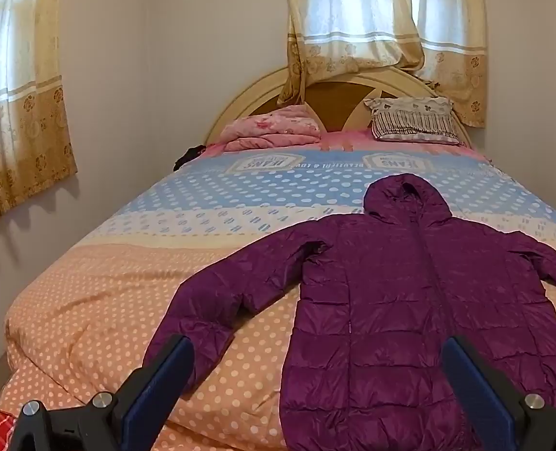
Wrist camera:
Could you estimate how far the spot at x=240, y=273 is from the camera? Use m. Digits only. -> 0.536
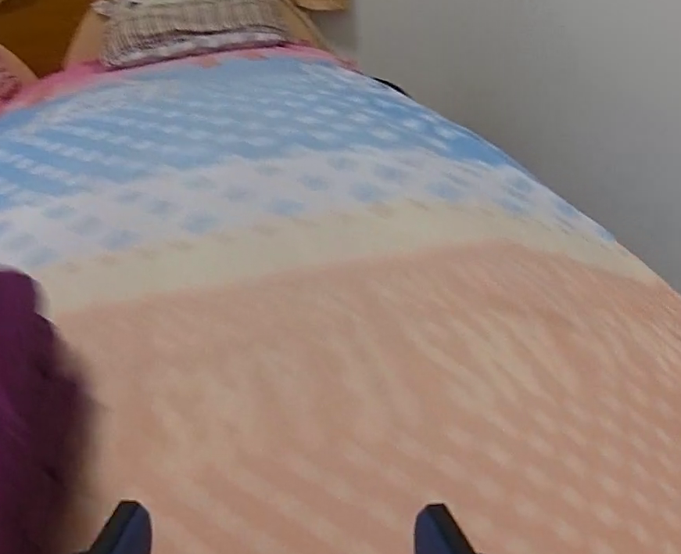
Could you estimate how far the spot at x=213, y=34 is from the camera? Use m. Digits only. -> 1.322
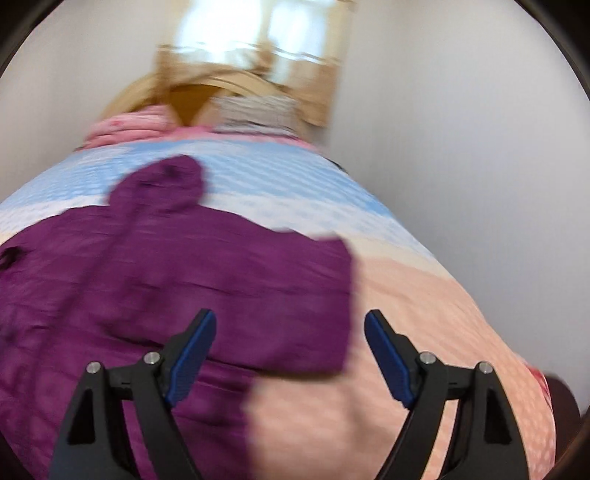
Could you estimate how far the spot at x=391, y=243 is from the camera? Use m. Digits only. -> 0.419
